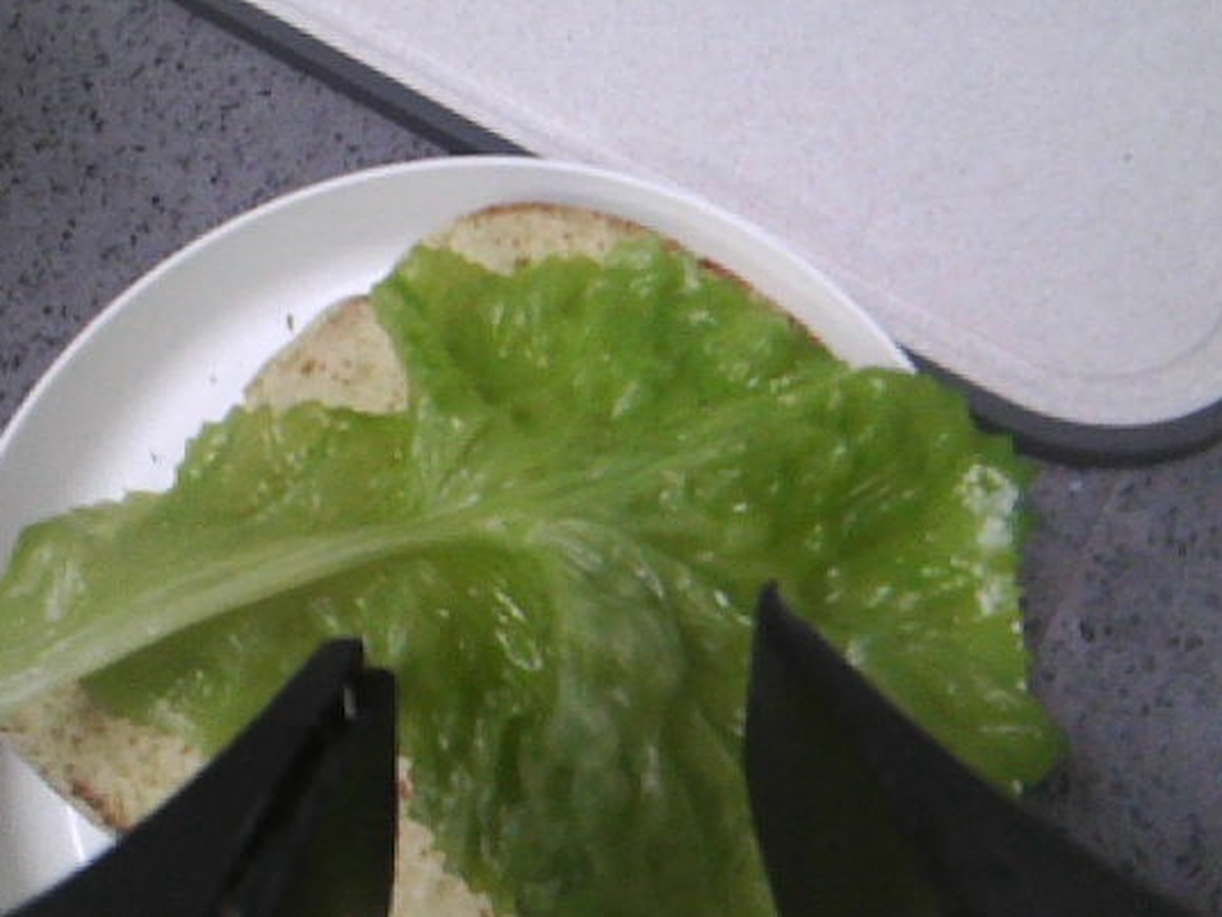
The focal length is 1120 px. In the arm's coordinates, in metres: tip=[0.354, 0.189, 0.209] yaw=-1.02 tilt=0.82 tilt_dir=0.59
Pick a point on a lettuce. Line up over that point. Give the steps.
Lettuce: pixel (623, 450)
Going straight down, the gripper lands at: (587, 785)
Error right in the picture: about 0.008 m
Error up in the picture: about 0.053 m
Picture right, in the arm's axes = (cos(yaw), sin(yaw)) = (cos(-1.02), sin(-1.02)) = (0.523, -0.852)
Picture up, in the arm's axes = (-sin(yaw), cos(yaw)) = (0.852, 0.523)
Move = error right * picture right + error up * picture up = 0.008 * (0.523, -0.852) + 0.053 * (0.852, 0.523) = (0.049, 0.021) m
Target = tip + move = (0.354, 0.189) + (0.049, 0.021) = (0.403, 0.210) m
Distance to move = sqrt(0.049^2 + 0.021^2) = 0.053 m
Lined up before the move (within 0.02 m)? 0.053 >= 0.02, so no
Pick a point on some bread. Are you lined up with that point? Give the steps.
Bread: pixel (110, 765)
Going straight down, the gripper lands at: (587, 785)
Error right in the picture: about -0.077 m
Error up in the picture: about 0.008 m
Picture right, in the arm's axes = (cos(yaw), sin(yaw)) = (cos(-1.02), sin(-1.02)) = (0.523, -0.852)
Picture up, in the arm's axes = (-sin(yaw), cos(yaw)) = (0.852, 0.523)
Move = error right * picture right + error up * picture up = -0.077 * (0.523, -0.852) + 0.008 * (0.852, 0.523) = (-0.033, 0.070) m
Target = tip + move = (0.354, 0.189) + (-0.033, 0.070) = (0.321, 0.259) m
Distance to move = sqrt((-0.033)^2 + 0.070^2) = 0.077 m
Lined up (within 0.02 m)? 0.077 >= 0.02, so no
